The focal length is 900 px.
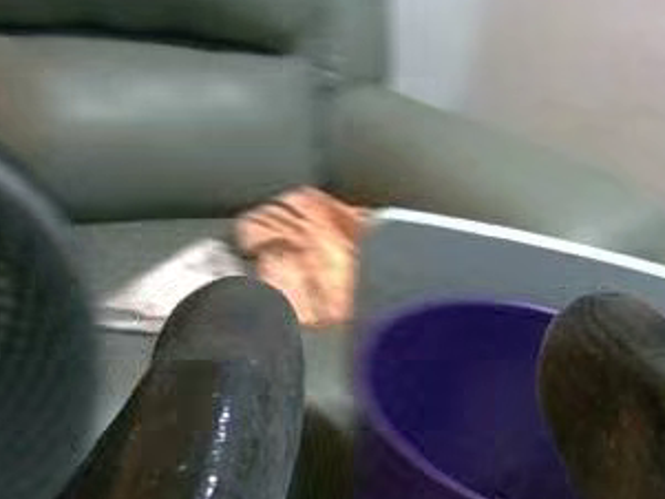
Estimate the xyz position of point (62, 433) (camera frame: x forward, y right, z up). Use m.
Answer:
(0.402, -0.121, -0.083)

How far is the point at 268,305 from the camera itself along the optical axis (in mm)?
94

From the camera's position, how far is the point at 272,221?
1.175 meters

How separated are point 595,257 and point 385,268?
7.36 inches

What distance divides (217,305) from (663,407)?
43 mm

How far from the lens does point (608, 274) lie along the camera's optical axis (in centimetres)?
77.8

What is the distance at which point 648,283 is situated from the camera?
77.1 centimetres

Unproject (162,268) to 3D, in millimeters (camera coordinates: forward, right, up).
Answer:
(1071, -203, -22)

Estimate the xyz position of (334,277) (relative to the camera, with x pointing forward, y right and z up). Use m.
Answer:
(1.103, 0.002, -0.034)

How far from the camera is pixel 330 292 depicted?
108.3cm

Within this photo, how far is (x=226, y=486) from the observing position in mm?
62

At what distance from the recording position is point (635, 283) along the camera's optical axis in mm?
774

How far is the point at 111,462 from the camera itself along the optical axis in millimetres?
65

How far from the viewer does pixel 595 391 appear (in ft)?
0.289
